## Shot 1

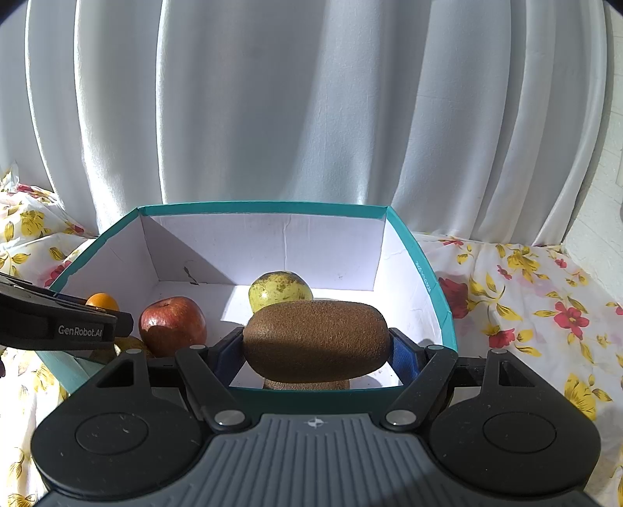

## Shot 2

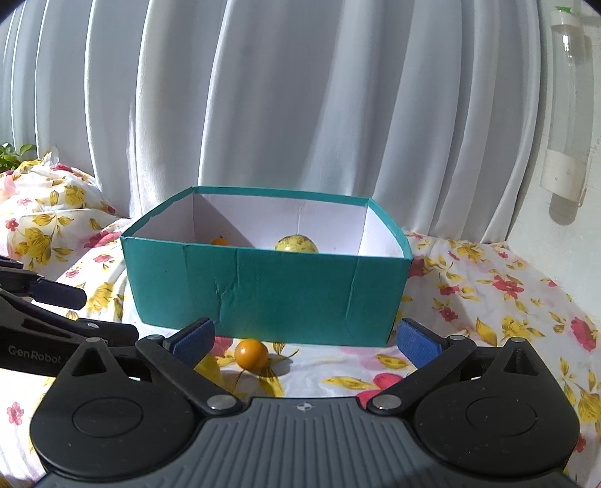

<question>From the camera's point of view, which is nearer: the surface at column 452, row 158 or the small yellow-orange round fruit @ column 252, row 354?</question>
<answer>small yellow-orange round fruit @ column 252, row 354</answer>
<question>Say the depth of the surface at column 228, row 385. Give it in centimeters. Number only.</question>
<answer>22.3</answer>
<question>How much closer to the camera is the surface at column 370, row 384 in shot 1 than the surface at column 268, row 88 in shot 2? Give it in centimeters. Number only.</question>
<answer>20.5</answer>
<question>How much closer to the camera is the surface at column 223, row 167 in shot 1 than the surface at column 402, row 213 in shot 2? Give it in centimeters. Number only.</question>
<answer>18.5</answer>
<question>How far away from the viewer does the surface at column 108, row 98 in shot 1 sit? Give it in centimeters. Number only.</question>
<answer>28.6</answer>
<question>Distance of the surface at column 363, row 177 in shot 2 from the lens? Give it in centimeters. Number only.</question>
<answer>52.1</answer>
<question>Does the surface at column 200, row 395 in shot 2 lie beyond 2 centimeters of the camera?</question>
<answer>Yes.</answer>
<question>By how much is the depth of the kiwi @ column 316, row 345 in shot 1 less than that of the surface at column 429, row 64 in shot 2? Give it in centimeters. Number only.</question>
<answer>28.3</answer>
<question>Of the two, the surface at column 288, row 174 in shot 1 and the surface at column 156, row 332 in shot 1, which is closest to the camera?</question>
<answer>surface at column 156, row 332 in shot 1</answer>
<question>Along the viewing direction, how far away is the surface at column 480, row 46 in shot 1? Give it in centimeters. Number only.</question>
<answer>25.0</answer>
